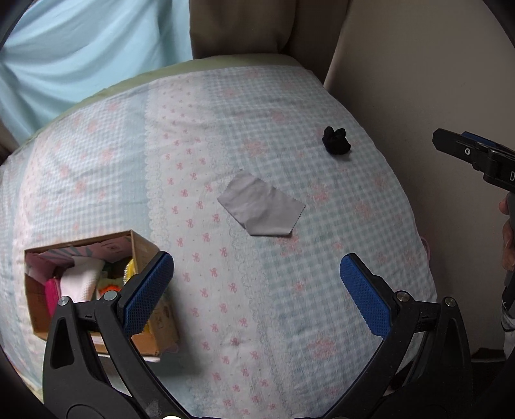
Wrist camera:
Seen in the photo, is the grey cloth located at (x=258, y=205) positioned left or right of the cardboard box located at (x=160, y=335)? Return JSON.
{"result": "right"}
Image-space vertical direction needed to move the grey cloth located at (x=258, y=205) onto the cardboard box located at (x=160, y=335): up or down? Return JSON.
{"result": "down"}
With respect to the camera, is the cardboard box located at (x=160, y=335) moved farther or closer when it's brought to the grey cloth located at (x=258, y=205)? Return JSON.
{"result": "farther"}
